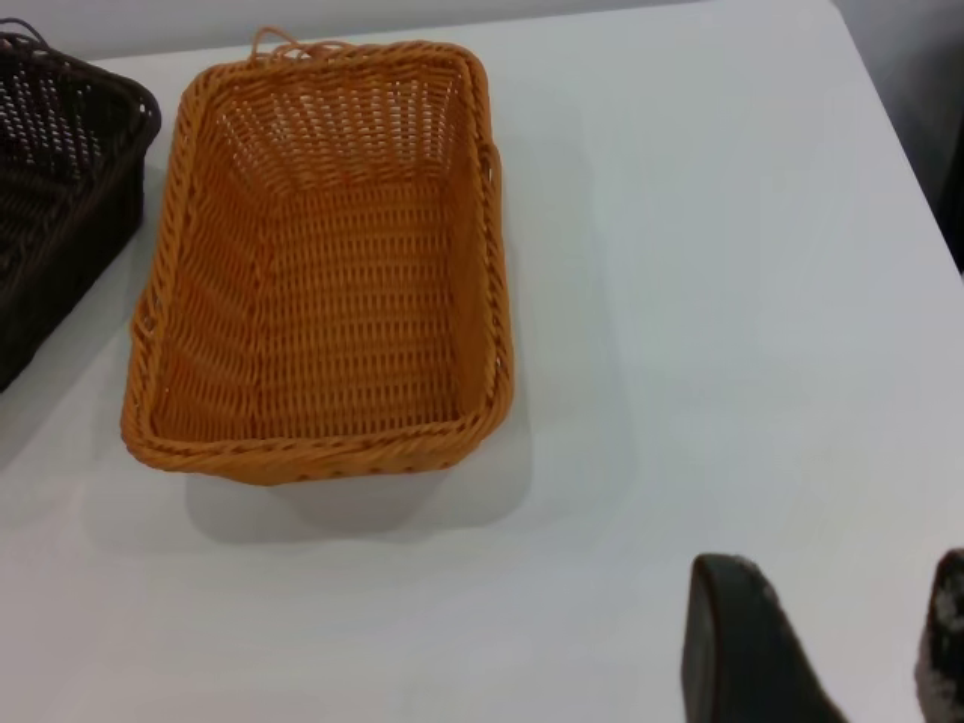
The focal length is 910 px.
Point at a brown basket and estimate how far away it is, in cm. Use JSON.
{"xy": [320, 330], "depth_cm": 57.7}
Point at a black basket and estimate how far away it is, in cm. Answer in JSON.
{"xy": [79, 124], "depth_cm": 63.2}
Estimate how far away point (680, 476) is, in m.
0.51
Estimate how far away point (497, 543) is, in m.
0.50
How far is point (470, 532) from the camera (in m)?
0.50
